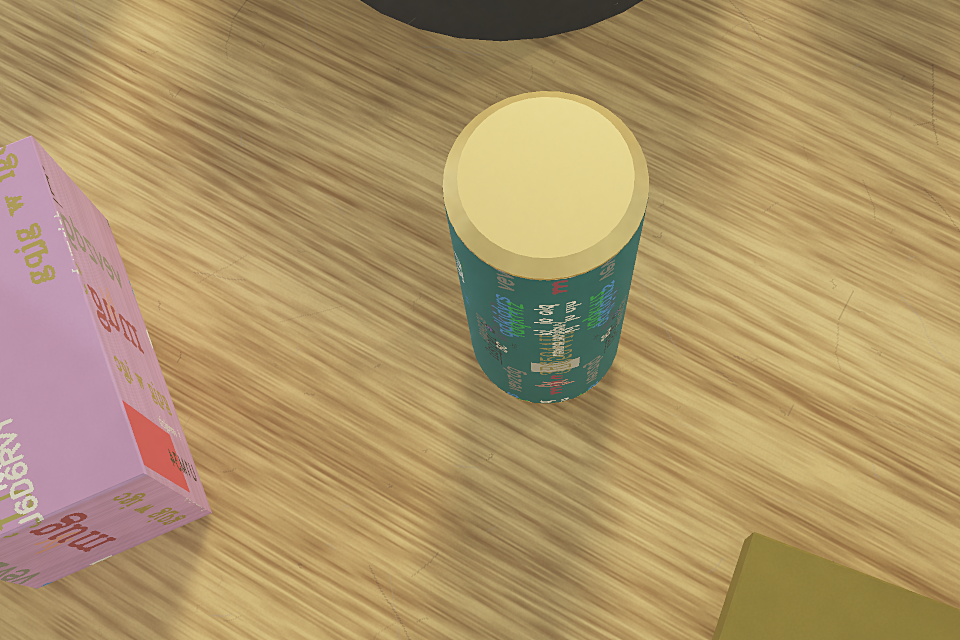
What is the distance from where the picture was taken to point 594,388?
41.5cm

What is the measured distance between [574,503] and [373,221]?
0.426ft

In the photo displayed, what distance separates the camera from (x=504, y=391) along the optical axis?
0.41 meters

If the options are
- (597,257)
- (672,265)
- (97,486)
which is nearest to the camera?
(597,257)

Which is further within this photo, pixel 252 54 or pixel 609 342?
pixel 252 54

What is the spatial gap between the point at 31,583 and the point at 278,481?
0.290ft

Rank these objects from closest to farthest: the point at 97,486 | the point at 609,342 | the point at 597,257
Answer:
the point at 597,257, the point at 97,486, the point at 609,342

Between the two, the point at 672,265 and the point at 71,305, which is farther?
the point at 672,265

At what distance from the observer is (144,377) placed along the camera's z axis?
1.286 feet

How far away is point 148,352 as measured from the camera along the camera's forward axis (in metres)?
0.42

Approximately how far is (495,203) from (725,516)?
0.16 m

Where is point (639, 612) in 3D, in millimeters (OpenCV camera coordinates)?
(53, 98, 390)

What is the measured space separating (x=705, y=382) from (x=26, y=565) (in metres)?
0.24

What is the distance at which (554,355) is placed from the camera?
1.160 ft

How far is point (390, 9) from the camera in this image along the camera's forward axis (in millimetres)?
461

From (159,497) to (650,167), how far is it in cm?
21.4

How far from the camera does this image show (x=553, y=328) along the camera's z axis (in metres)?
0.33

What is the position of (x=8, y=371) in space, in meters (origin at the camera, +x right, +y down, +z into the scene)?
(-0.143, 0.016, 0.352)

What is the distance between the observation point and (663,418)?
1.345ft

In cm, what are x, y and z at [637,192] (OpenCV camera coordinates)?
(4.0, -3.2, 29.3)

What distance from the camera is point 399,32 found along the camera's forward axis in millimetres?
465

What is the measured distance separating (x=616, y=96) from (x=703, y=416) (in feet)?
0.43

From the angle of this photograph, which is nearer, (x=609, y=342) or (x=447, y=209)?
(x=447, y=209)
